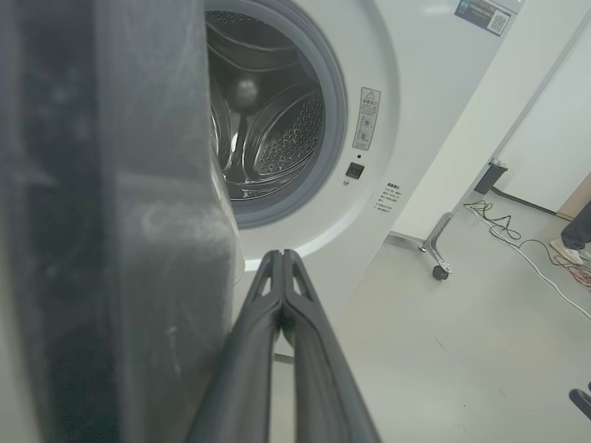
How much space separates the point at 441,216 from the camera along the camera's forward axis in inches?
49.87

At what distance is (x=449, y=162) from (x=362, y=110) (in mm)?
888

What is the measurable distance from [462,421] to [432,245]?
2.341 feet

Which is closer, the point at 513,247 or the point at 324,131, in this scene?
the point at 324,131

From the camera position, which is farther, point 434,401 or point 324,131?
point 434,401

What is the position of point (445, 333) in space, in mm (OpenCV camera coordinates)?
(464, 348, 968)

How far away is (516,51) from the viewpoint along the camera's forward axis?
946 millimetres

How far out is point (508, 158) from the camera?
2702mm

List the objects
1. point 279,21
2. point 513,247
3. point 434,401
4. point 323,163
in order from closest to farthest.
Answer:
point 279,21 < point 323,163 < point 434,401 < point 513,247

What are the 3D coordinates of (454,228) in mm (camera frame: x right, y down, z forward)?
(911, 41, 1789)

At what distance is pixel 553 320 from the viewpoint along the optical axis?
127.0 cm

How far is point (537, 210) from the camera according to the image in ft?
9.59

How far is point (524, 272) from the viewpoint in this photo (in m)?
1.59

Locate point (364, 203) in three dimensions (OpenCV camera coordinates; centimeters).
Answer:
(10.1, -2.6, 45.3)

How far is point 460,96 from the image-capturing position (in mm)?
378

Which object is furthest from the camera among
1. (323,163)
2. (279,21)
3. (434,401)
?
(434,401)

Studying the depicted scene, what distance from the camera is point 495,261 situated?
1580 mm

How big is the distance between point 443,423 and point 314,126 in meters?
0.71

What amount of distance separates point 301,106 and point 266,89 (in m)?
0.05

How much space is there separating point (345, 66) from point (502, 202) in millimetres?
2938

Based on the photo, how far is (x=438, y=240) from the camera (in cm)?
155.8

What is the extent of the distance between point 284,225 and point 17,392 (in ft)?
1.67
